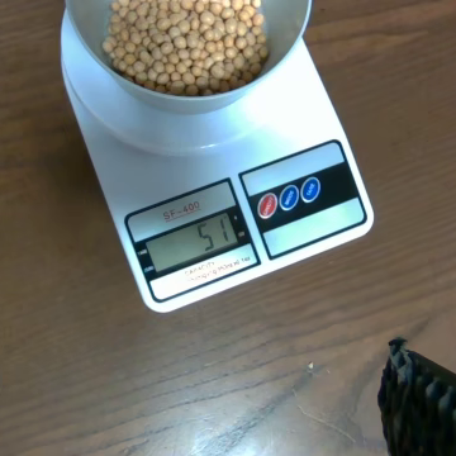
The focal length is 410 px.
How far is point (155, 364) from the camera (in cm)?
25.3
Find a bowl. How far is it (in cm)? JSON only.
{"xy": [175, 105], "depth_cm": 20.1}
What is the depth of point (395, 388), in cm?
9.1
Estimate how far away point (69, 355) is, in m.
0.250
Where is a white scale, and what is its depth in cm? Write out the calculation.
Pixel: (233, 189)
Edges: (96, 170), (323, 87)
Size in pixels = √((323 − 96)² + (170 − 87)²) = 242 px
Physical size ≈ 15.2 cm
Depth = focal length × physical size ÷ size in pixels = 410 × 15.2 ÷ 242 = 25.8 cm
